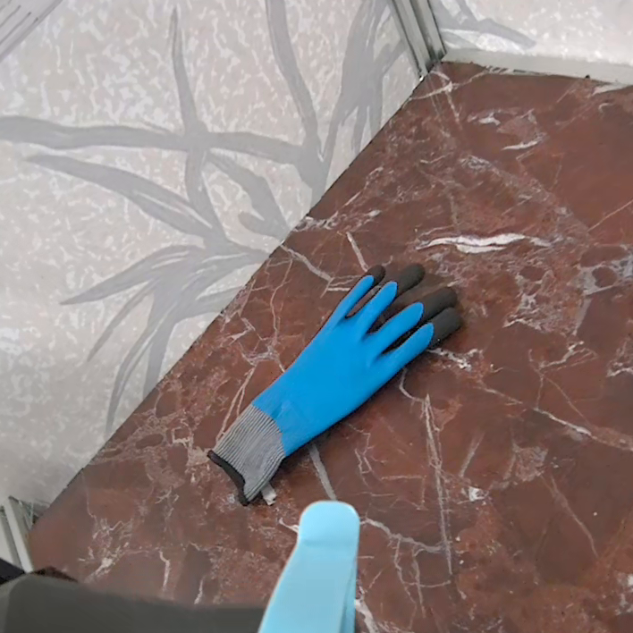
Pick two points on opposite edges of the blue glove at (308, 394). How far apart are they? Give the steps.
Physical size ~ 21.4 cm
Edge pixels: (224, 470), (410, 303)
Apparent size = sqrt((410 - 224)**2 + (470 - 303)**2) = 250 px
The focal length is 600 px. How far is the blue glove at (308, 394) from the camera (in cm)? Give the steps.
Depth = focal length * physical size / apparent size = 600 * 21.4 / 250 = 51.4 cm
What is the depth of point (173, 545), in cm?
55.4
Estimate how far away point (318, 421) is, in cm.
50.8
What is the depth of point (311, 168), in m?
0.751
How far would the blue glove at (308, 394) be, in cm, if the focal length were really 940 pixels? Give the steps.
Depth = focal length * physical size / apparent size = 940 * 21.4 / 250 = 80.5 cm
